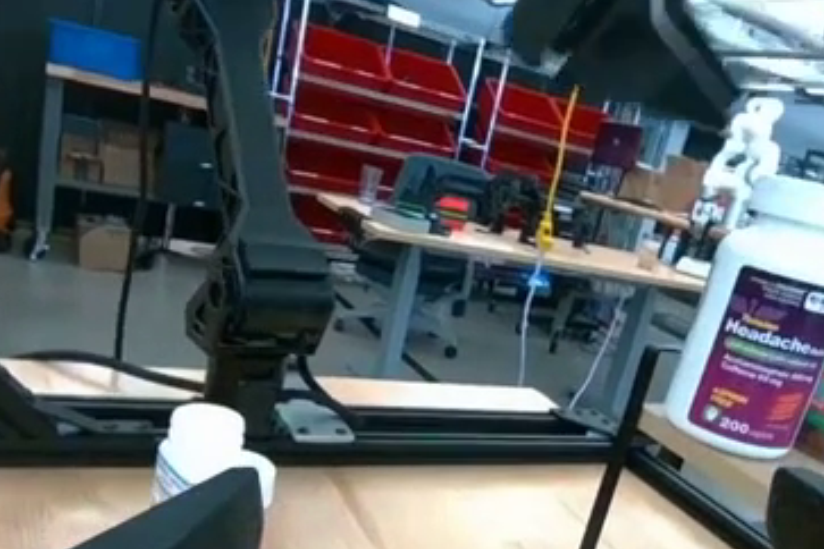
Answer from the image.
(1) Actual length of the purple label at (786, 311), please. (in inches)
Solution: Around 3.1 inches
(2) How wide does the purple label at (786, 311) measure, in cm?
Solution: Around 5.0 centimeters
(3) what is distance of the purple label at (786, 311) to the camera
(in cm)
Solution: Around 33.6 centimeters
